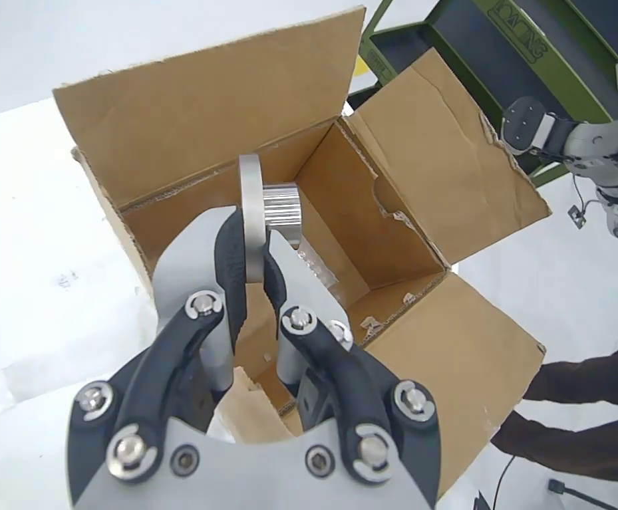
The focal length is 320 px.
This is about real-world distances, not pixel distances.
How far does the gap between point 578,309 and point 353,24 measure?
6.584 feet

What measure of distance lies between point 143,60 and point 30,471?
1.426 meters

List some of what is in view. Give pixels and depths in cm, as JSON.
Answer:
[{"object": "box", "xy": [214, 82], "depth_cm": 25.1}]

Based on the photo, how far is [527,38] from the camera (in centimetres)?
71.9

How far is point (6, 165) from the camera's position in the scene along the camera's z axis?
36.6 cm

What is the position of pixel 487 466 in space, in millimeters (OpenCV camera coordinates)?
(686, 812, 1317)

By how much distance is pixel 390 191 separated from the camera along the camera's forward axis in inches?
16.45

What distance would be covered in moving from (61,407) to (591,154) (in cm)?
63.9

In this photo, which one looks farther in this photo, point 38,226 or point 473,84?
point 473,84

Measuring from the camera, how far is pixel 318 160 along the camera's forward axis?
476mm

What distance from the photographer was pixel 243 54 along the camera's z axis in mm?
253

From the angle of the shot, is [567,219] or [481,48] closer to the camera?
[481,48]

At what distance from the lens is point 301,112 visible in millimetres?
358

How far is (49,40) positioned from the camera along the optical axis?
3.385 feet

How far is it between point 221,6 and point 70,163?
150.9 centimetres

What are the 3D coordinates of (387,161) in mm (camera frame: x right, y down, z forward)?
(98, -117, 413)

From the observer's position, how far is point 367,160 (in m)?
0.418
